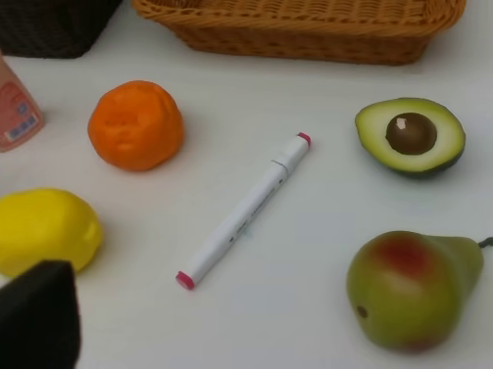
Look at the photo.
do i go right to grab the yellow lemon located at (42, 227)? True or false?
false
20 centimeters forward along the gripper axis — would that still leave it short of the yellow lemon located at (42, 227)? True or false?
true
